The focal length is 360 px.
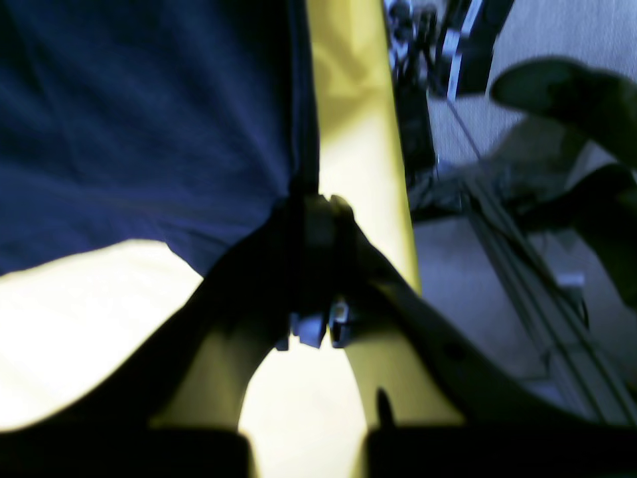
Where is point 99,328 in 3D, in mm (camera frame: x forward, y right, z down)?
(296, -185, 76)

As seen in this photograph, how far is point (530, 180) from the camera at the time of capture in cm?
97.2

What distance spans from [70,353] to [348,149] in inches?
12.46

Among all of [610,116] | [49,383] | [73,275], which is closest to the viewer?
[73,275]

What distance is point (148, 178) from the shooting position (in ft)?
0.58

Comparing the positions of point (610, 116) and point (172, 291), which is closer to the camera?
point (172, 291)

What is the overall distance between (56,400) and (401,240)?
0.41 m

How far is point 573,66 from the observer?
0.80 meters

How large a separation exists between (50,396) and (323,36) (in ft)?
1.46

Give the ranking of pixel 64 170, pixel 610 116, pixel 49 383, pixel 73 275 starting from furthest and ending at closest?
pixel 610 116
pixel 49 383
pixel 73 275
pixel 64 170

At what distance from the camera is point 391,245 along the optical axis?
0.23m

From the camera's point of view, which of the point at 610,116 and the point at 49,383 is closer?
the point at 49,383

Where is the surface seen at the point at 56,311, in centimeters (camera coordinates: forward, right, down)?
(27.8, -21.0, 5.8)

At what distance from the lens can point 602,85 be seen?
0.78 m

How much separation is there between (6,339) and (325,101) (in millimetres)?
345

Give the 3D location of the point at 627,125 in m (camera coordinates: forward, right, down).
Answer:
(0.711, 0.595, -0.218)

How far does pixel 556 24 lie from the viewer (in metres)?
0.76

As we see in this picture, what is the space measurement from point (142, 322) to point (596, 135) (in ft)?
3.04

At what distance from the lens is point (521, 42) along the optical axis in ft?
2.58

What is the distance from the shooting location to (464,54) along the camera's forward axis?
77.4 centimetres

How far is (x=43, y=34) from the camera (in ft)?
0.46

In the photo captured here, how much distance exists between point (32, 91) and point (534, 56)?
0.94 meters

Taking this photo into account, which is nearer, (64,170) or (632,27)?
(64,170)
